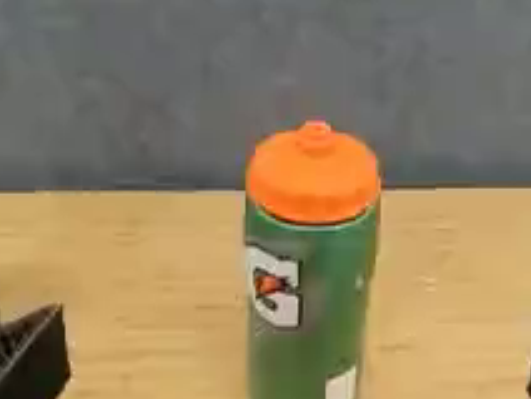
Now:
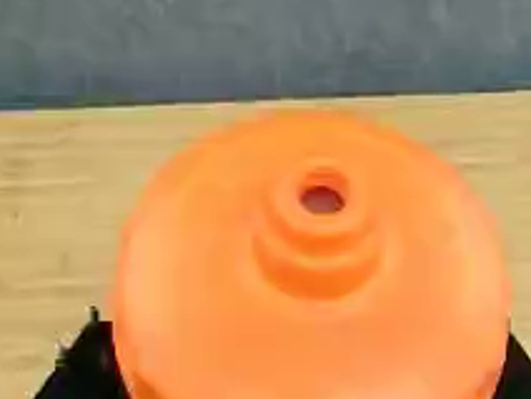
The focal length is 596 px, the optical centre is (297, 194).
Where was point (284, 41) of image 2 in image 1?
hidden
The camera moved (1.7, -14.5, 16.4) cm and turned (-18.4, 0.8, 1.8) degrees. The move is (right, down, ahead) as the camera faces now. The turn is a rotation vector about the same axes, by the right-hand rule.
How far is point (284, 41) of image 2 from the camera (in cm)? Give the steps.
Same point in image 1: hidden, so can't triangulate
Depth ~ 44.0 cm
